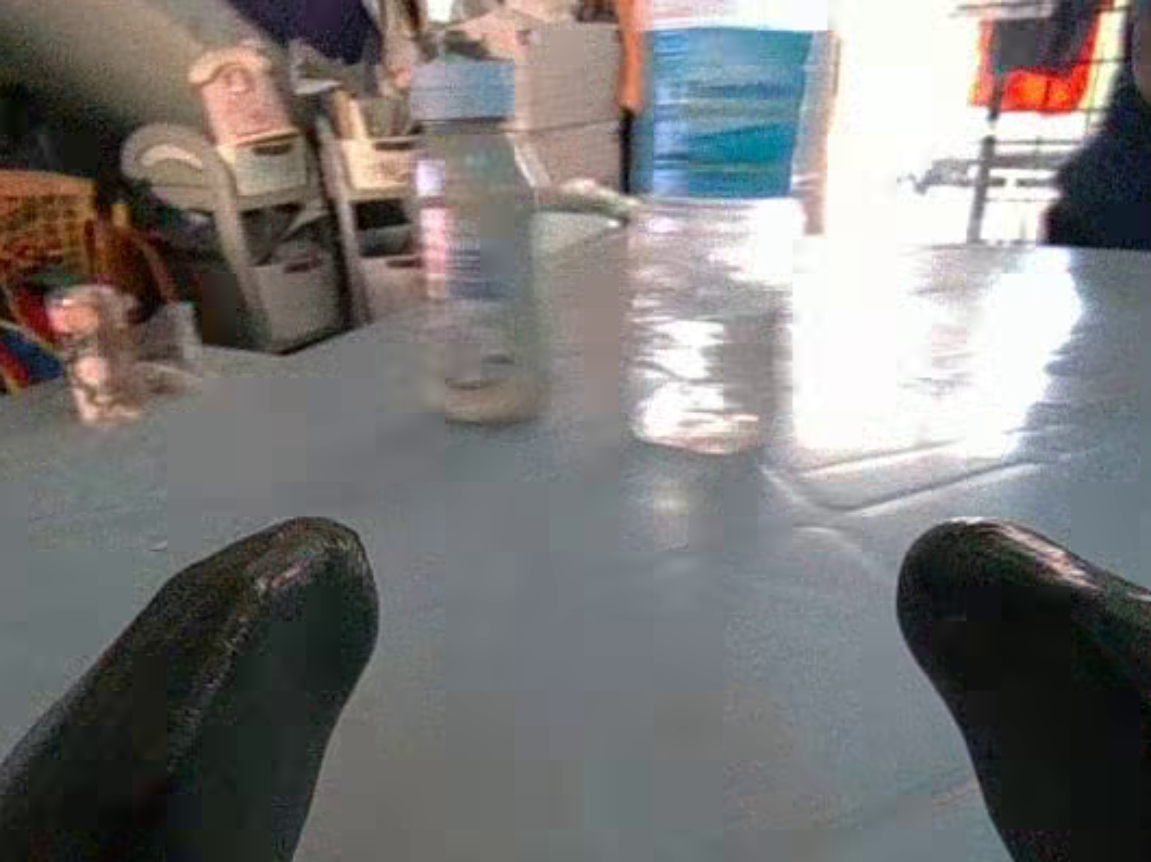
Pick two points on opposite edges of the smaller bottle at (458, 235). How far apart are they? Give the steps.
Physical size ≈ 4.4 cm
Edge pixels: (419, 239), (531, 230)
Apparent size = √((531 - 419)² + (239 - 230)²) = 112 px
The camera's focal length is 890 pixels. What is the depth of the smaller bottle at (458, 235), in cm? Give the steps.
Distance = focal length · physical size / apparent size = 890 · 4.4 / 112 = 35.0 cm
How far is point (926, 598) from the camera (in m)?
0.096
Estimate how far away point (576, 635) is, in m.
0.235
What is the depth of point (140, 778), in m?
0.059
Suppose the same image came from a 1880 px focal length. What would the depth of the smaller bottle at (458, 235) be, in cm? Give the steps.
Distance = focal length · physical size / apparent size = 1880 · 4.4 / 112 = 73.9 cm
